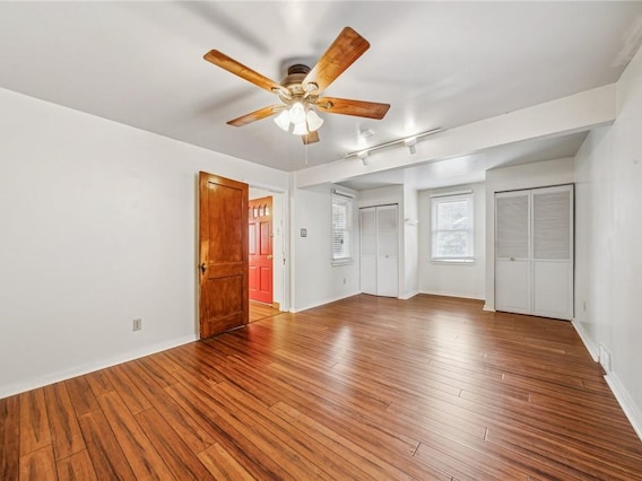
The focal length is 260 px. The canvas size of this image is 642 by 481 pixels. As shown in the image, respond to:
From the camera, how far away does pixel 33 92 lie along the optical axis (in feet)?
6.88

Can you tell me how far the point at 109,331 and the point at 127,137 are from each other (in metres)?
2.08

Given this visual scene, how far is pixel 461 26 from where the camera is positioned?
1.62 meters

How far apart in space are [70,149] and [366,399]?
11.5 ft

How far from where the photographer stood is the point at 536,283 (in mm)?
4453

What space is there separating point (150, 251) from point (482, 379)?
3612 millimetres

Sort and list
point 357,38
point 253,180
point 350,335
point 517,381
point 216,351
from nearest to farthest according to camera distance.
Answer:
point 357,38 < point 517,381 < point 216,351 < point 350,335 < point 253,180

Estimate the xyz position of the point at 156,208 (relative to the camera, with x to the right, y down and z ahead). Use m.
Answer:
(-1.96, -0.38, 2.99)

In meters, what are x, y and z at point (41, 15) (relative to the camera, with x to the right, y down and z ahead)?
(-1.61, -1.29, 1.41)

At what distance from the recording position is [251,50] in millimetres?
1733

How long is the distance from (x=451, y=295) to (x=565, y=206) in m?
2.63

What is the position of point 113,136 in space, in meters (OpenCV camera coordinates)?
(-2.22, -1.11, 2.66)

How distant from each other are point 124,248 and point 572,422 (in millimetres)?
4078

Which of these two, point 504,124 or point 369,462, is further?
point 504,124

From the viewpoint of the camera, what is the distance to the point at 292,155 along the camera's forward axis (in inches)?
150

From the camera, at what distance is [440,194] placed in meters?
6.06

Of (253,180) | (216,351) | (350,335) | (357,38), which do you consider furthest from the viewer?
(253,180)

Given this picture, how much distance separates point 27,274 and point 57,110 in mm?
1526

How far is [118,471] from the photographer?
137 cm

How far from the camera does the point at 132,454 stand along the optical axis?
1.48m

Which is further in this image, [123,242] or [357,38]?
[123,242]

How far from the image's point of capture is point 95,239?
252 centimetres

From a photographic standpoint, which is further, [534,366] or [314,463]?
[534,366]
